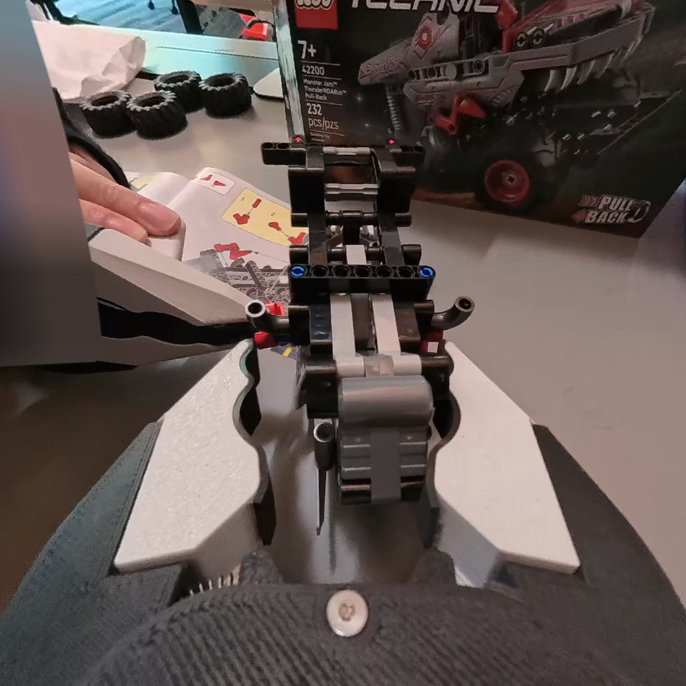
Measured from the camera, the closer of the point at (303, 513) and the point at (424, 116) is the point at (303, 513).
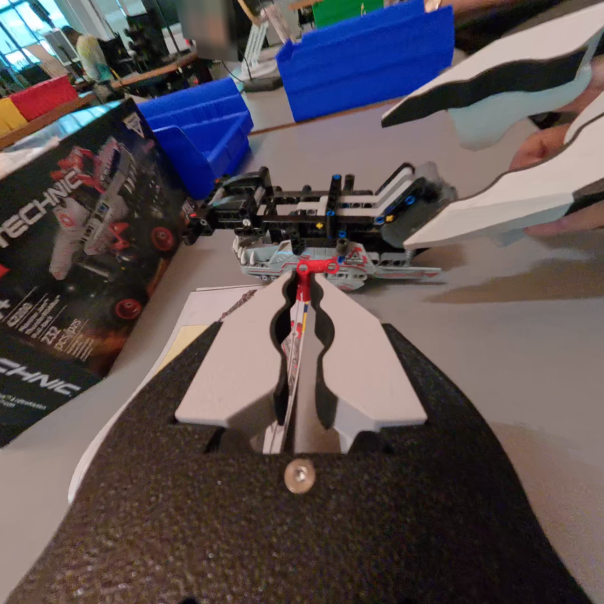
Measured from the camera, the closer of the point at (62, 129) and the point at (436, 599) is the point at (436, 599).
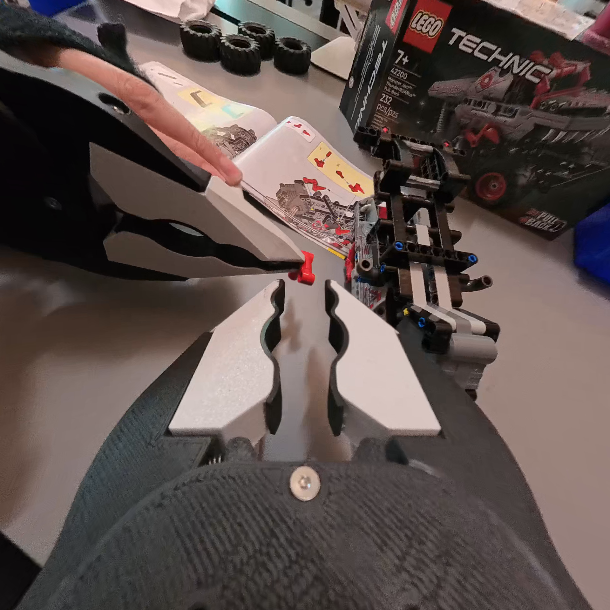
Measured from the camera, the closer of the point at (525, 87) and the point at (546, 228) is the point at (525, 87).
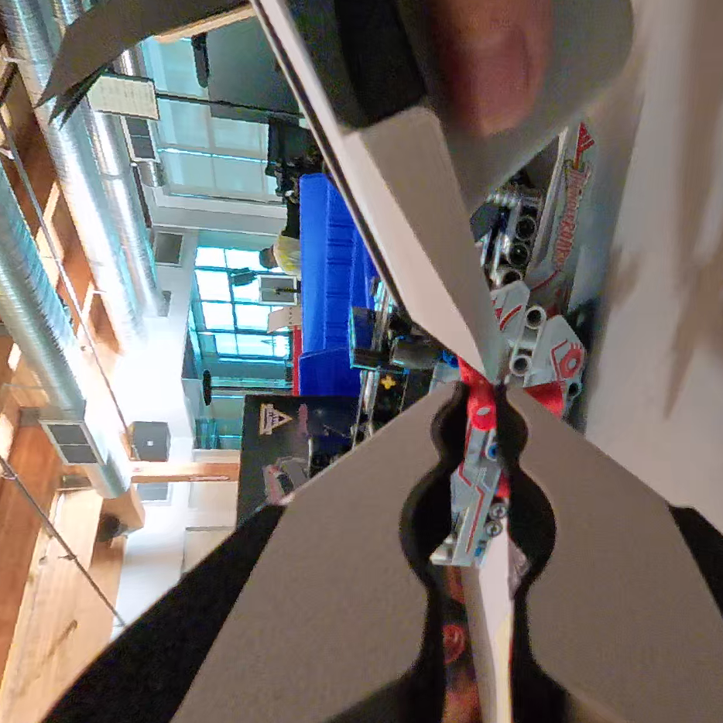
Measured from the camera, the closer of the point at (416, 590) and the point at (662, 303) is the point at (416, 590).
